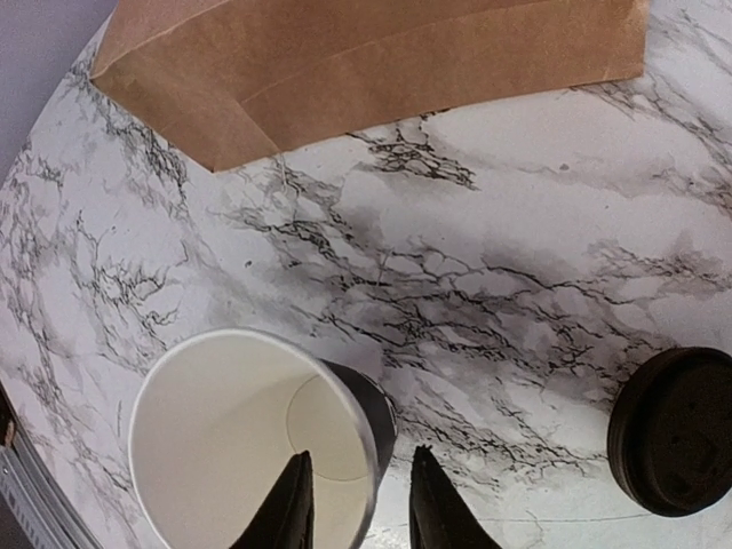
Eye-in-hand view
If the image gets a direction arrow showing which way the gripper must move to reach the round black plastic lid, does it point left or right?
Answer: right
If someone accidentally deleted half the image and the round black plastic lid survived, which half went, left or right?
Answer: left
